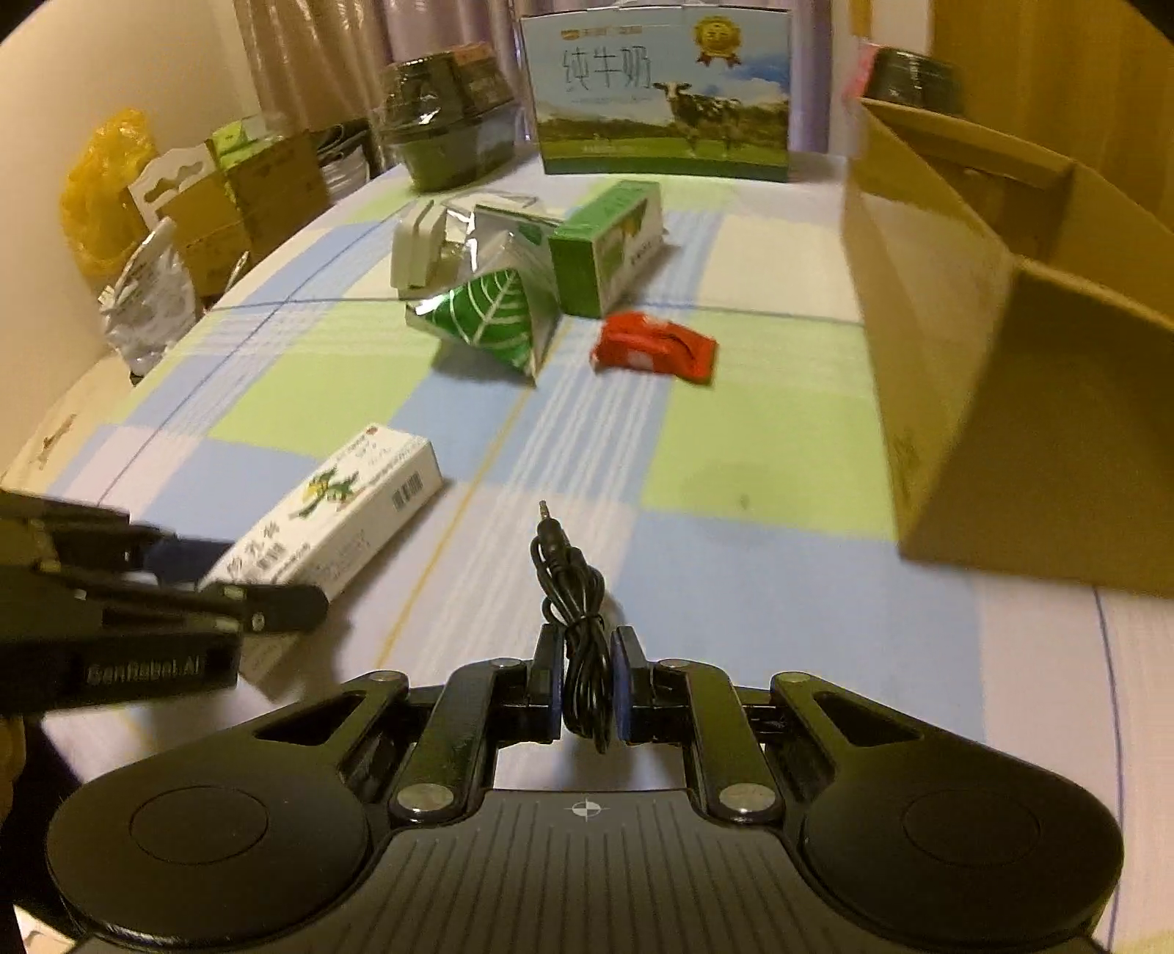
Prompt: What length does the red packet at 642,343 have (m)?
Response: 0.063 metres

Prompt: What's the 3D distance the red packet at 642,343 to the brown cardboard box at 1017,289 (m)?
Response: 0.200 metres

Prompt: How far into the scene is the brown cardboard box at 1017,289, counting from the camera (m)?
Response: 0.103 metres

